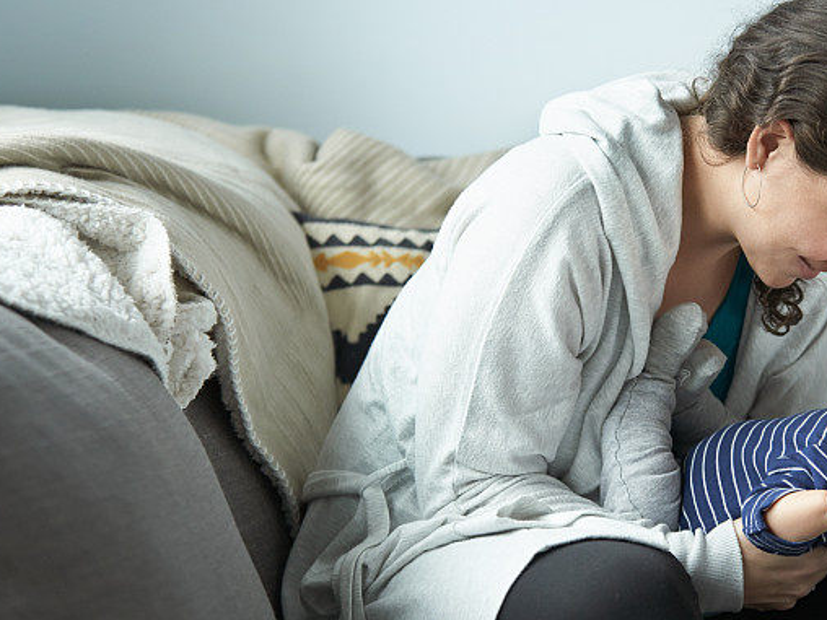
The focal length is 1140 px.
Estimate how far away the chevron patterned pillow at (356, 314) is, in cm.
155.7
